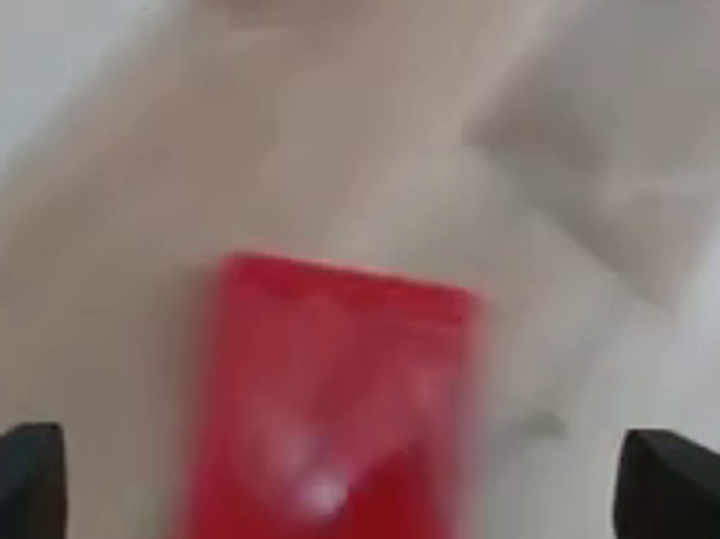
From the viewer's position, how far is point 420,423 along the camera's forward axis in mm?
156

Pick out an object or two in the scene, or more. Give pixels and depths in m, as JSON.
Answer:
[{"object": "flat red block", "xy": [320, 519], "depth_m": 0.148}]

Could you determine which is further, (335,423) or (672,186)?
(672,186)

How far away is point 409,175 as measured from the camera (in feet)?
0.55

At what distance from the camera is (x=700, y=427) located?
171mm

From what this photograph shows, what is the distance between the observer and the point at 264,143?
0.530 ft

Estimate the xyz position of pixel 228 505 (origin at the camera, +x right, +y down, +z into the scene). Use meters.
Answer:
(-0.017, 0.030, 0.146)

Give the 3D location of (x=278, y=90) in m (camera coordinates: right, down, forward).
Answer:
(-0.012, -0.025, 0.163)

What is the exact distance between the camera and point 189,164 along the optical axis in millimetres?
158

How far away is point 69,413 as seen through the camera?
5.83 inches

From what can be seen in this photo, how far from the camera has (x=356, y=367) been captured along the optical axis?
0.15 m

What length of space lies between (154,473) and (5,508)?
0.218 ft

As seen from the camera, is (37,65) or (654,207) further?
(654,207)

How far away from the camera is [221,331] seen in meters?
0.15

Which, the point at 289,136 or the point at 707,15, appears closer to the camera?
the point at 289,136

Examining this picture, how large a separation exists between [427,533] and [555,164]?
0.06 metres

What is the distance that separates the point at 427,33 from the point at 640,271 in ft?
0.15

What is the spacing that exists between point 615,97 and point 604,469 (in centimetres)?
5.5
